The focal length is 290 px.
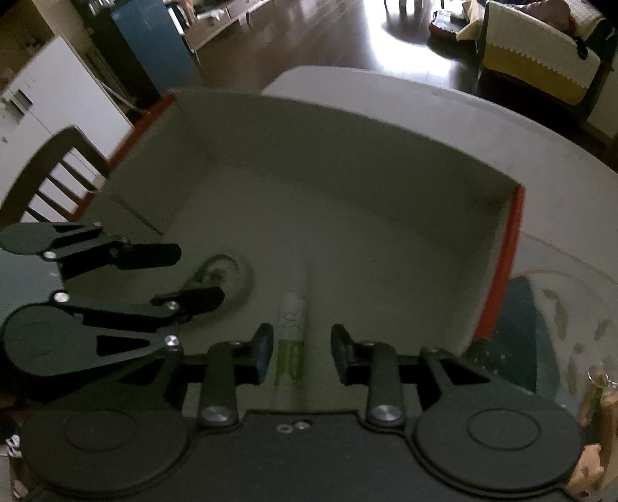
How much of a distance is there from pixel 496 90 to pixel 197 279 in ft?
6.323

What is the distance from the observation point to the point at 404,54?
1483 millimetres

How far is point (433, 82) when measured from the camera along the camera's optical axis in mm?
1336

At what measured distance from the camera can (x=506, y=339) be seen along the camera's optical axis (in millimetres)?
188

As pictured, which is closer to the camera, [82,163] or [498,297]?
[498,297]

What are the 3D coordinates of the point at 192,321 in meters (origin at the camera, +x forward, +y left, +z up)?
(0.233, 0.096, -0.048)

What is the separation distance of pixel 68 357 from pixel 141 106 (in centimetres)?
221.1

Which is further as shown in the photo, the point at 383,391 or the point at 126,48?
the point at 126,48

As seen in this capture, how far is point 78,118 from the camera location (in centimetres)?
109.8

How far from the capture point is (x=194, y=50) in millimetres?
1638

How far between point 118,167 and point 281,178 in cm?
15.3

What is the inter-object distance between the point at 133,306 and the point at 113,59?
2186mm

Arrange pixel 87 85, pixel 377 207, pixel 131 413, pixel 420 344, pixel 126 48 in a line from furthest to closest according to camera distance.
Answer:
pixel 126 48 → pixel 87 85 → pixel 377 207 → pixel 420 344 → pixel 131 413

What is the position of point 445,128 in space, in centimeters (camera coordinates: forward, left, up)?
(27.1, -16.0, 15.5)

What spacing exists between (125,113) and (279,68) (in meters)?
1.105

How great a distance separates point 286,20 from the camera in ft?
6.247

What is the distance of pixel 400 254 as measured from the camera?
8.88 inches

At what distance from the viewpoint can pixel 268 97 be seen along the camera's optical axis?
0.176 metres

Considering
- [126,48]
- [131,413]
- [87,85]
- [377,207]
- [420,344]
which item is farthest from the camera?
[126,48]

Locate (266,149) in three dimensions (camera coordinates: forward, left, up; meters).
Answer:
(0.239, 0.033, 0.102)

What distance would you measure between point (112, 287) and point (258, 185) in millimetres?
179

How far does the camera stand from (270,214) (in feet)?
0.855

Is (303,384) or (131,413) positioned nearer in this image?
(131,413)
